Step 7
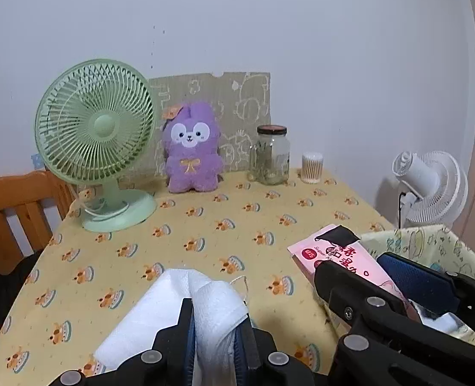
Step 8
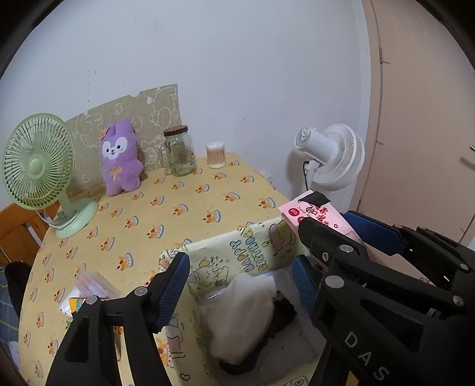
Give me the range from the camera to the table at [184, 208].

The camera is 39.2 centimetres from the table at [184, 208].

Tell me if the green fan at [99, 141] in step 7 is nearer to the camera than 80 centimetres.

yes

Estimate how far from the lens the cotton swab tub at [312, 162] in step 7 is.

The camera is 65.2 centimetres from the cotton swab tub at [312, 162] in step 7.

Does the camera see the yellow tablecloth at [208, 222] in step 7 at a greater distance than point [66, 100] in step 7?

yes

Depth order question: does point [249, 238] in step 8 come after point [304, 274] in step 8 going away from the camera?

yes

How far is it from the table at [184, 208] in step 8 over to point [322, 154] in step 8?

It's about 52.5 centimetres.

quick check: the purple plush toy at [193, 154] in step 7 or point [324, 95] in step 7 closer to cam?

The purple plush toy at [193, 154] in step 7, I think.

